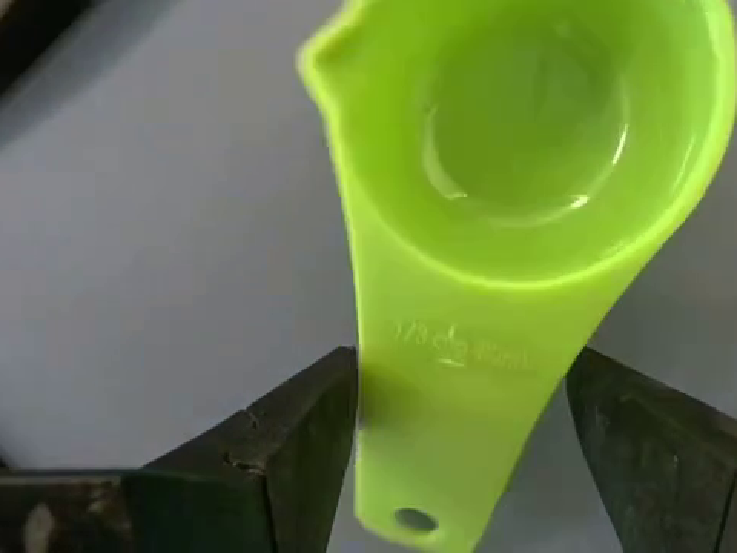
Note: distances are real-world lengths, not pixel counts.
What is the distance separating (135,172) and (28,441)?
0.092 metres

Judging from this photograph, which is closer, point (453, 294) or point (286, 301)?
point (453, 294)

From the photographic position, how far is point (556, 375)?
89 millimetres

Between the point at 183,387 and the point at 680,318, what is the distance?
0.448 ft

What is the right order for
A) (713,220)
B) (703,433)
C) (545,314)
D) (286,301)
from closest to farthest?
1. (703,433)
2. (545,314)
3. (713,220)
4. (286,301)

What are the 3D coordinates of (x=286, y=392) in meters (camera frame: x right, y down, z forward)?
(-0.013, 0.019, 0.083)

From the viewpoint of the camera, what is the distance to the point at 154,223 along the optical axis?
14.9 cm

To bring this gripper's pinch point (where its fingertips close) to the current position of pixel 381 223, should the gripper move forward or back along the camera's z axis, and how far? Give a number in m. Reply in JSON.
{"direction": "back", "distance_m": 0.021}

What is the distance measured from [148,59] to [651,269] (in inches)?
5.76

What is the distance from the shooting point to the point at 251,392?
0.475ft

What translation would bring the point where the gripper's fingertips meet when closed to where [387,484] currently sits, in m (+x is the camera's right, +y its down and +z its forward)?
(-0.017, 0.028, 0.007)

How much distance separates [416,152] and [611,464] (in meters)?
0.072

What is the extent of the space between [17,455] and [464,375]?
15.2cm

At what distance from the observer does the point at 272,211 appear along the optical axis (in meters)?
0.139

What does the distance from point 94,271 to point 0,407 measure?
0.184 ft

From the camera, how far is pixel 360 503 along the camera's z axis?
0.121 metres

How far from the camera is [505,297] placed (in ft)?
0.279

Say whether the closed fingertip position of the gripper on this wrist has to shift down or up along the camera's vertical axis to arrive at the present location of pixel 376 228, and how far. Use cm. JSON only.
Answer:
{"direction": "up", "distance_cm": 2.8}

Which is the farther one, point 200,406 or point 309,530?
point 200,406

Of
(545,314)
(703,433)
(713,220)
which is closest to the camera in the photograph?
(703,433)

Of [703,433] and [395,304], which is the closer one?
[703,433]

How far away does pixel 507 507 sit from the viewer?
0.420 feet

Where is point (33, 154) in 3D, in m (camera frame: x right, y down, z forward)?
(-0.099, -0.036, 0.158)

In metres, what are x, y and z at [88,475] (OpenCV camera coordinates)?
(-0.020, 0.014, 0.037)

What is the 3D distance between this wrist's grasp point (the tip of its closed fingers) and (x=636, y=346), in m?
0.046

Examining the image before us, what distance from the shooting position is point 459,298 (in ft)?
0.288

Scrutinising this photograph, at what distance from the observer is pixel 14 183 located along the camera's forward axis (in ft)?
0.524
